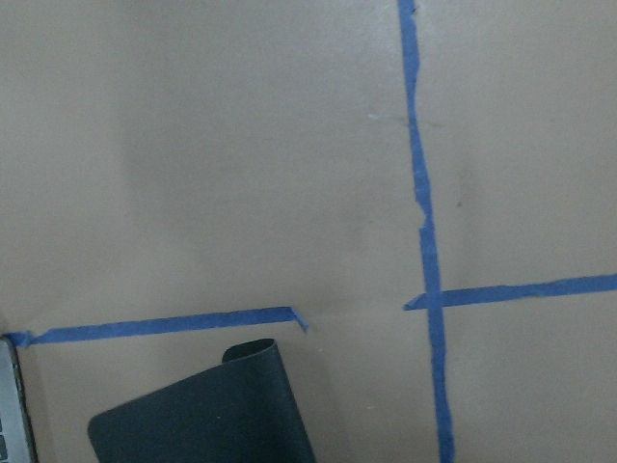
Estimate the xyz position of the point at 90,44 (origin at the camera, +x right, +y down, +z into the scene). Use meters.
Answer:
(-0.145, -0.122, 0.293)

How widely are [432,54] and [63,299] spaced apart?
0.29m

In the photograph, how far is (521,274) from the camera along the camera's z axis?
0.28m

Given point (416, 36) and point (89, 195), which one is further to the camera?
point (89, 195)

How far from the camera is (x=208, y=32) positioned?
0.29 meters

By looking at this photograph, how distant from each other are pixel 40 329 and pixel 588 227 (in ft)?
1.18

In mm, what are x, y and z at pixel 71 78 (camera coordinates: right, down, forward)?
(-158, -100, 295)

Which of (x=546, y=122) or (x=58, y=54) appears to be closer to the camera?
(x=546, y=122)

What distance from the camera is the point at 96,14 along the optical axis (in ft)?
0.96

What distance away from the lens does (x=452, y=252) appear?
0.912 feet

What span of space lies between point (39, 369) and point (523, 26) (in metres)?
0.38

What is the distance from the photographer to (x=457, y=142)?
0.28 m

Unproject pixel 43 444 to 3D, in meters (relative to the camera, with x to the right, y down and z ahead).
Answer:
(-0.181, 0.146, 0.302)

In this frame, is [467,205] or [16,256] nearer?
[467,205]

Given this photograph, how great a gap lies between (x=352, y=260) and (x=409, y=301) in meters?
0.04

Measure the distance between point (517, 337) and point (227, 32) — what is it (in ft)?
0.87

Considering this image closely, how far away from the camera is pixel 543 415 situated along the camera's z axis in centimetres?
27.7

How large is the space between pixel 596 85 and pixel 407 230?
142 mm

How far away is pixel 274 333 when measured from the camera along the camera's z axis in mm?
289

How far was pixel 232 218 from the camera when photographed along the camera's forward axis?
28.9 cm

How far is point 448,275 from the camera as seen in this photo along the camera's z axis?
278 mm
